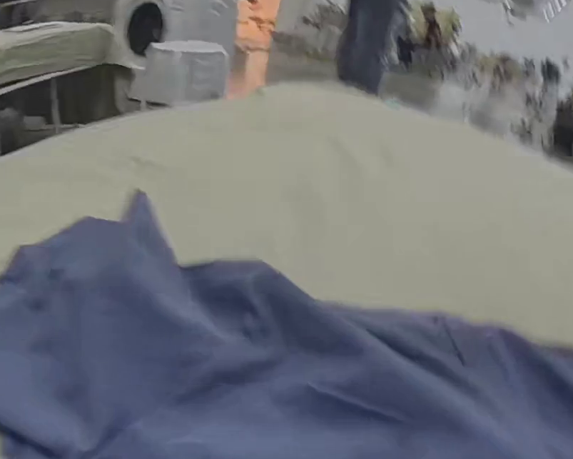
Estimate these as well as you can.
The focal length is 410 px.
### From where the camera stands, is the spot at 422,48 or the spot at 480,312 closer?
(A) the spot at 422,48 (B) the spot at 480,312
B

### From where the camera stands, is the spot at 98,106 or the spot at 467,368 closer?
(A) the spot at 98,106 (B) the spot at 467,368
B

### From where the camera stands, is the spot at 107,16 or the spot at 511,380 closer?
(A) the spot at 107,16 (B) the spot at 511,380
B

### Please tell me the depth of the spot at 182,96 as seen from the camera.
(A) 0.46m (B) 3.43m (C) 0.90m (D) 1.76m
D

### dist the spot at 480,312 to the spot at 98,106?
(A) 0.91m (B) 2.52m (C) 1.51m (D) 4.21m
C

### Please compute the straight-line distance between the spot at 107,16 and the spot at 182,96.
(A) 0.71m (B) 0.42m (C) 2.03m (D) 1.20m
D

